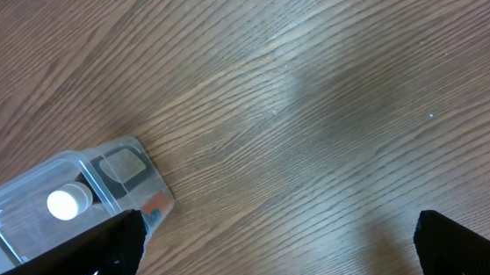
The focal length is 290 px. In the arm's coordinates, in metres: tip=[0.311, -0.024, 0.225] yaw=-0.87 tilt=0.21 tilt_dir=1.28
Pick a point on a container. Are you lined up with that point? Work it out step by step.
Container: pixel (94, 183)
Going straight down, the gripper lands at: (301, 101)
Gap right in the image ≈ -0.189 m
Gap up in the image ≈ -0.066 m
Image right, in the arm's axes = (cos(yaw), sin(yaw)) = (cos(-0.87), sin(-0.87)) = (0.645, -0.764)
Image up, in the arm's axes = (-sin(yaw), cos(yaw)) = (0.764, 0.645)
Move = gap right × image right + gap up × image up = -0.189 × (0.645, -0.764) + (-0.066) × (0.764, 0.645) = (-0.172, 0.102) m
Goal = tip + move = (0.311, -0.024) + (-0.172, 0.102) = (0.139, 0.078) m
Length of the move = √((-0.172)² + 0.102²) = 0.200 m
Lined up (within 0.02 m)? 0.200 ≥ 0.02, so no
